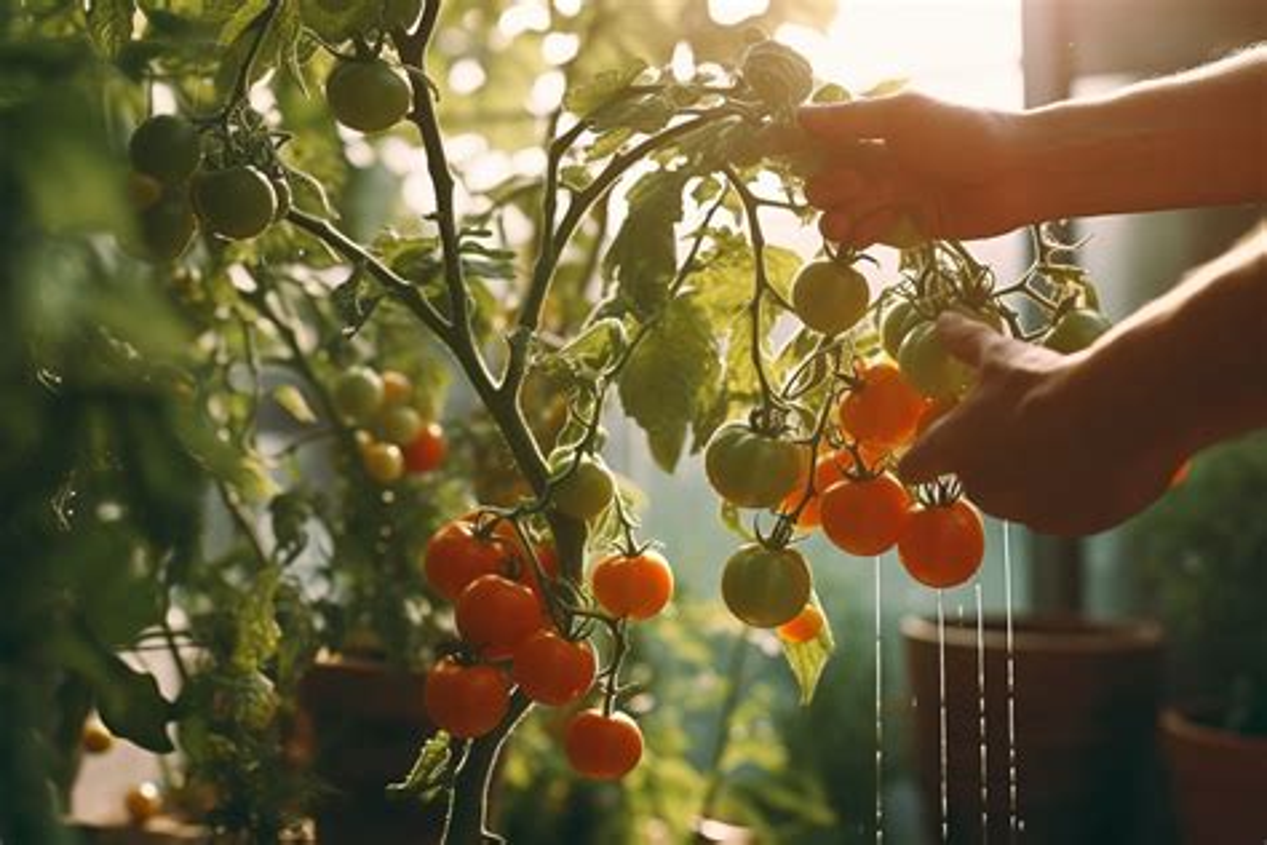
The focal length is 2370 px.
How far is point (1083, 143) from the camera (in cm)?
123.3
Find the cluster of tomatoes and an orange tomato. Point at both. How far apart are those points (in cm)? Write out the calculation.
Cluster of tomatoes: pixel (856, 453), depth ≈ 118.6 cm
Orange tomato: pixel (944, 544), depth ≈ 116.0 cm
Offset across the image ≈ 6.0 cm
Depth offset = 118.6 - 116.0 = 2.6 cm
Straight-line distance = sqrt(offset across the image^2 + depth offset^2) = sqrt(6.0^2 + 2.6^2) = 6.5 cm
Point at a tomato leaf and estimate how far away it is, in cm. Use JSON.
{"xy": [672, 378], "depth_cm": 123.2}
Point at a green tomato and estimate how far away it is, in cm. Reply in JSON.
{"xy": [752, 466], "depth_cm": 113.7}
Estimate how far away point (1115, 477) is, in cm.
104.2
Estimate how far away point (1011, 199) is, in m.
1.22
